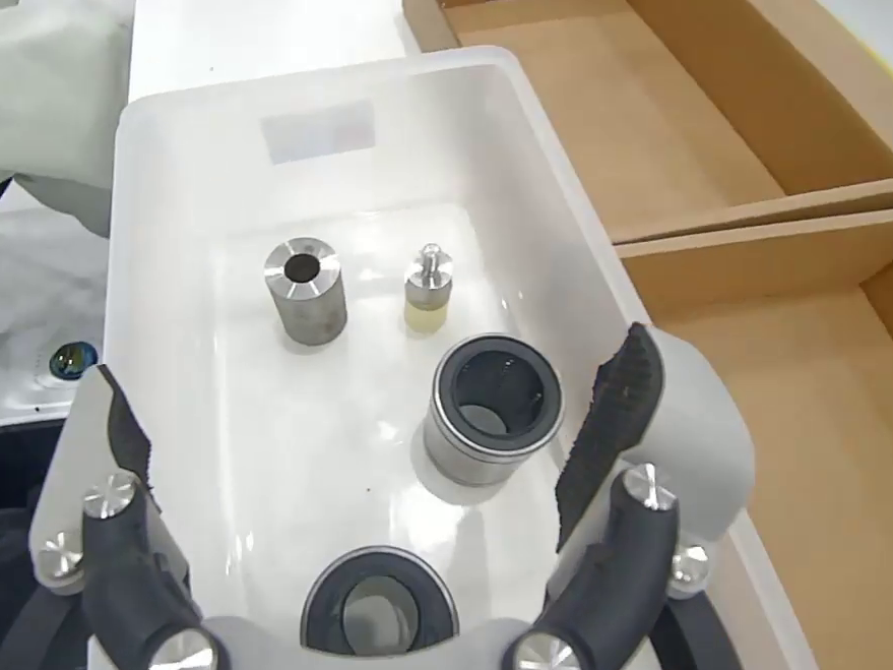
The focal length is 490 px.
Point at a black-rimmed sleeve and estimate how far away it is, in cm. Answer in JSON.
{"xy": [495, 411], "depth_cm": 24.9}
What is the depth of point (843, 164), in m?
0.28
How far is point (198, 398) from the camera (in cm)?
26.3
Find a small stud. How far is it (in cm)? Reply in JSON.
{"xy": [426, 290], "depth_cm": 24.0}
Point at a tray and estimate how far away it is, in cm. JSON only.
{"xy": [323, 81], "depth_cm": 23.3}
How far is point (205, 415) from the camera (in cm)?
25.9
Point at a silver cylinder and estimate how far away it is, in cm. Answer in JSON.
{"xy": [305, 290], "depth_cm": 23.3}
